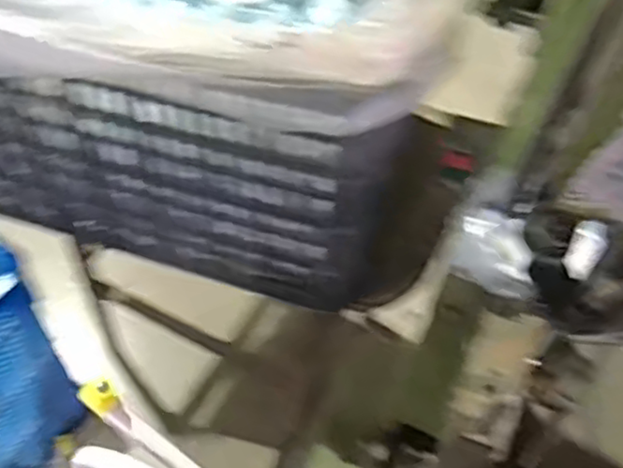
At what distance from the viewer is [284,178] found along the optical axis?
0.75 meters

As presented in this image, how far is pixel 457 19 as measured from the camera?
72.2 centimetres

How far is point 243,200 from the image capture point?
78.3 cm

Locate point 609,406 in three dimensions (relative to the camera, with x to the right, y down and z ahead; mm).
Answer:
(681, 405, 1737)

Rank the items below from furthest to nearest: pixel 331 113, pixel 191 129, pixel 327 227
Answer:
pixel 327 227, pixel 191 129, pixel 331 113

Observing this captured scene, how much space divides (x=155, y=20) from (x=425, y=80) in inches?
17.80

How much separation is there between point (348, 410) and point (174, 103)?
0.93 m

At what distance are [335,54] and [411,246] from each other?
1.209ft

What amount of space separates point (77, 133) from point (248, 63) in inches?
11.28

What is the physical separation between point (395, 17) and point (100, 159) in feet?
1.26

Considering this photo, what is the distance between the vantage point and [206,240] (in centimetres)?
88.0

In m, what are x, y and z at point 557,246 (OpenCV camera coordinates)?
(0.113, 0.006, 0.349)

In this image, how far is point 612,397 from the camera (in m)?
1.73

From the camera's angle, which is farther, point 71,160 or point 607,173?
point 71,160

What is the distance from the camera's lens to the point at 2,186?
3.049ft

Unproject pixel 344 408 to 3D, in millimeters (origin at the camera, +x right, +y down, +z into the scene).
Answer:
(61, 360, 1456)

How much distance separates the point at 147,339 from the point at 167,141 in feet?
3.05

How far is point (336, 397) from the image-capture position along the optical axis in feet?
4.85

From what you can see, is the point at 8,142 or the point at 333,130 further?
the point at 8,142

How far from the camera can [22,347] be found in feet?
3.52

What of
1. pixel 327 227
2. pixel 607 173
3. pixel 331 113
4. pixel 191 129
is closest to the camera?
pixel 607 173

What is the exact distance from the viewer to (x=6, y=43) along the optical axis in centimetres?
64.7
